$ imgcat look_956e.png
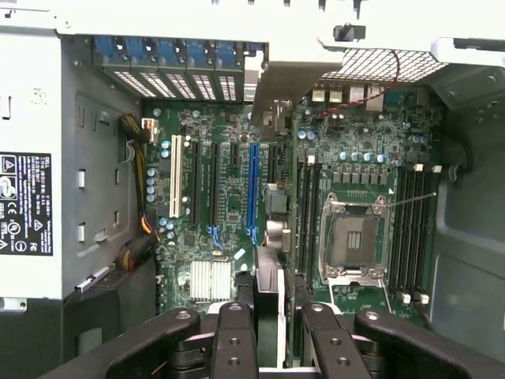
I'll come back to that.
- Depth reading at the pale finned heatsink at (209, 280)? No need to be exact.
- 34 cm.
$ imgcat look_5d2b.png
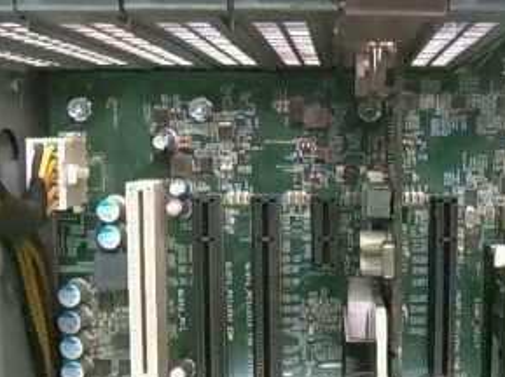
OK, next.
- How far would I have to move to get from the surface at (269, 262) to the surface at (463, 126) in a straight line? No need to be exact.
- 8 cm.
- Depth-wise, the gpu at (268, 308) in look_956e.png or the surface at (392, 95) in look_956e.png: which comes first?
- The gpu at (268, 308) in look_956e.png.
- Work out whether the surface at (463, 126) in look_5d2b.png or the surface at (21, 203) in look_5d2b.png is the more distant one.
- The surface at (463, 126) in look_5d2b.png.
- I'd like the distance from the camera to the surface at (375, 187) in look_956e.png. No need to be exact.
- 34 cm.
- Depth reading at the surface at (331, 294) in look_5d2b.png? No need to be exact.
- 24 cm.
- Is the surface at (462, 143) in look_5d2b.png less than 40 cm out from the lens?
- Yes.
